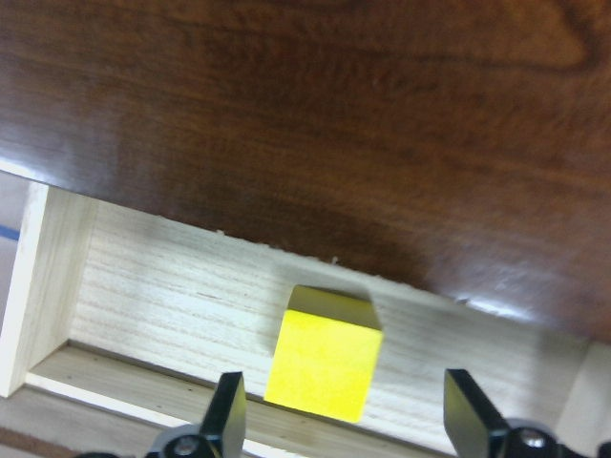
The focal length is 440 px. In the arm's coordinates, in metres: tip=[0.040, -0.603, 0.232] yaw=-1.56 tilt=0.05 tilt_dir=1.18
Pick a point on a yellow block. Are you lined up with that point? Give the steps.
Yellow block: pixel (324, 367)
Going straight down, the gripper lands at: (338, 337)
Offset right in the image ~ -0.007 m
Offset up in the image ~ -0.015 m
Image right, in the arm's axes = (cos(yaw), sin(yaw)) = (cos(-1.56), sin(-1.56)) = (0.011, -1.000)
Image up, in the arm's axes = (-sin(yaw), cos(yaw)) = (1.000, 0.011)
Move = offset right * image right + offset up * image up = -0.007 * (0.011, -1.000) + (-0.015) * (1.000, 0.011) = (-0.015, 0.007) m
New position = tip + move = (0.040, -0.603) + (-0.015, 0.007) = (0.025, -0.596) m
Length of the move = sqrt((-0.015)**2 + 0.007**2) = 0.017 m
Lined up (within 0.02 m)? 0.017 < 0.02, so yes
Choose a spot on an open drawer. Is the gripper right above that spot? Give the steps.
Open drawer: pixel (173, 296)
Going straight down, the gripper lands at: (338, 337)
Offset right in the image ~ -0.098 m
Offset up in the image ~ 0.009 m
Image right, in the arm's axes = (cos(yaw), sin(yaw)) = (cos(-1.56), sin(-1.56)) = (0.011, -1.000)
Image up, in the arm's axes = (-sin(yaw), cos(yaw)) = (1.000, 0.011)
Move = offset right * image right + offset up * image up = -0.098 * (0.011, -1.000) + 0.009 * (1.000, 0.011) = (0.008, 0.098) m
New position = tip + move = (0.040, -0.603) + (0.008, 0.098) = (0.048, -0.505) m
Length of the move = sqrt(0.008**2 + 0.098**2) = 0.098 m
Lined up (within 0.02 m)? 0.098 >= 0.02, so no
